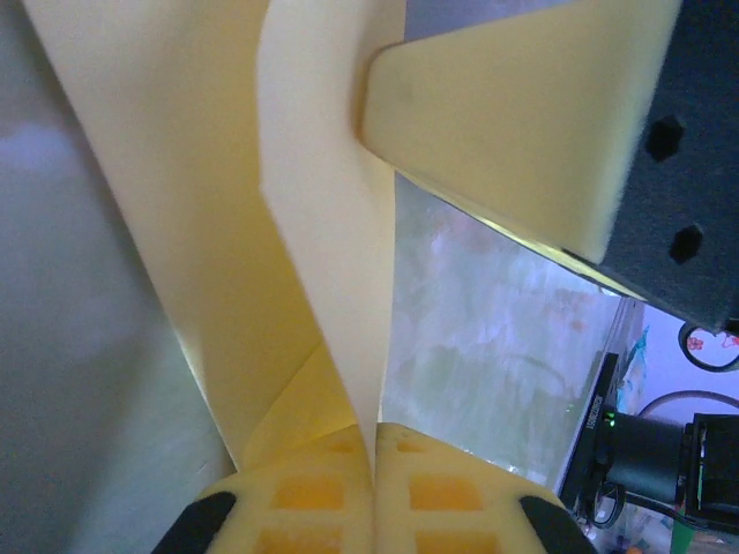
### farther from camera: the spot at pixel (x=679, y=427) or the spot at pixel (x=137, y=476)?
spot at pixel (x=679, y=427)

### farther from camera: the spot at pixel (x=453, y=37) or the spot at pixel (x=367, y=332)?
spot at pixel (x=367, y=332)

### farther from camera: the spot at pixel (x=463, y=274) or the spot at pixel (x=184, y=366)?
spot at pixel (x=463, y=274)

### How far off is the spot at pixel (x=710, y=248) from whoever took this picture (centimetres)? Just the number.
7

